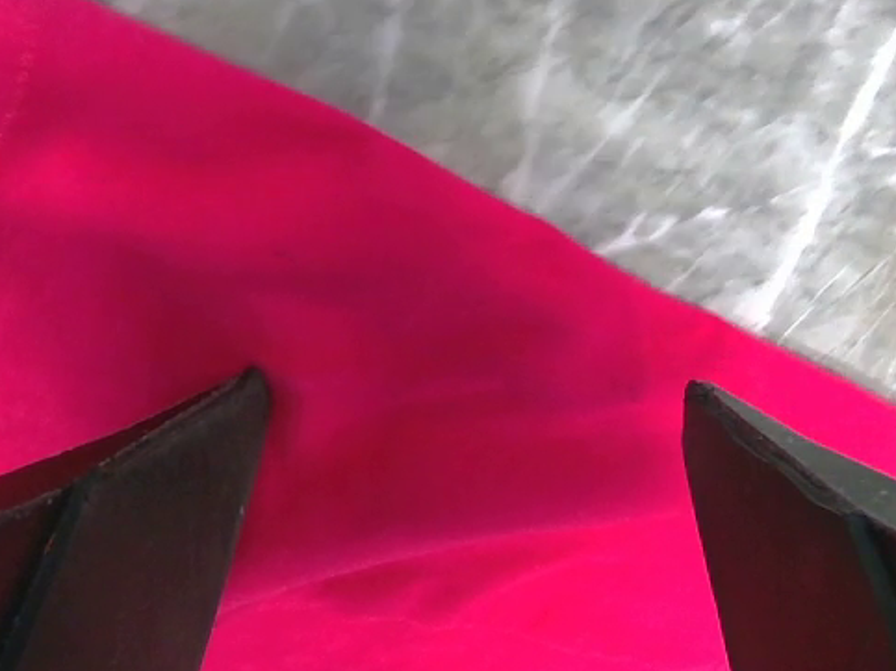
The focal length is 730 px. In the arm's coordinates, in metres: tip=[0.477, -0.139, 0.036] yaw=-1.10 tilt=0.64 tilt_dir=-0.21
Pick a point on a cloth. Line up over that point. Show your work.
Cloth: at (472, 562)
Going straight down, the gripper lands at: (441, 356)
Error right in the picture ~ 0.007 m
Error up in the picture ~ -0.063 m
Picture right, in the arm's axes = (cos(yaw), sin(yaw)) = (cos(-1.10), sin(-1.10)) = (0.454, -0.891)
Picture up, in the arm's axes = (-sin(yaw), cos(yaw)) = (0.891, 0.454)
Move = error right * picture right + error up * picture up = 0.007 * (0.454, -0.891) + (-0.063) * (0.891, 0.454) = (-0.053, -0.035) m
New position = tip + move = (0.477, -0.139) + (-0.053, -0.035) = (0.424, -0.174) m
Length of the move = sqrt((-0.053)**2 + (-0.035)**2) = 0.064 m
Lined up before the move (within 0.02 m)? 0.064 >= 0.02, so no
